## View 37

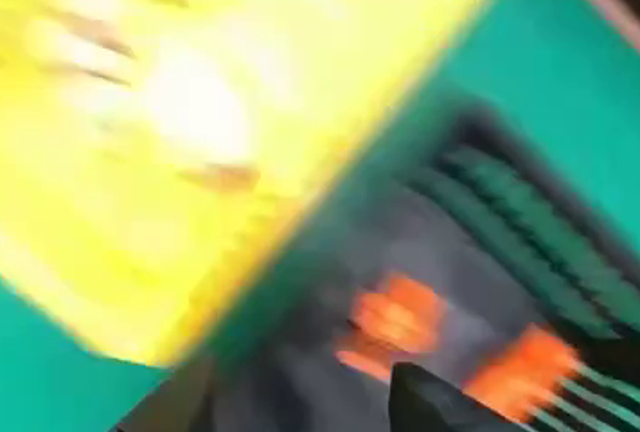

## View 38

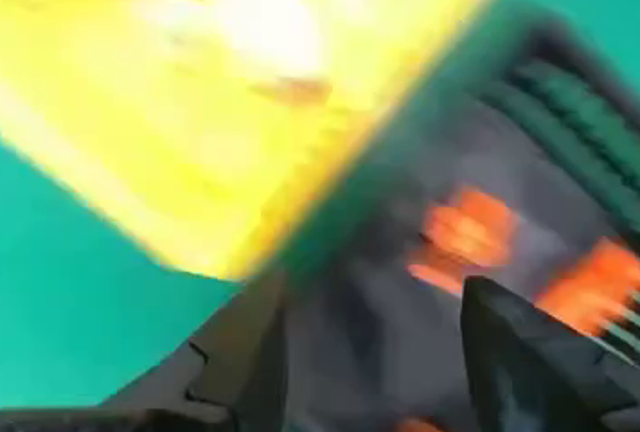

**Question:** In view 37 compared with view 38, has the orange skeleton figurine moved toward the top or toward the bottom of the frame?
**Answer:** Toward the bottom.

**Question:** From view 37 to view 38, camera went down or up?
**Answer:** Down.

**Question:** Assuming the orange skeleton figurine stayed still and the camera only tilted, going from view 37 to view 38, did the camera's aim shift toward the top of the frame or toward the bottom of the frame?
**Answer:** Toward the bottom of the frame.

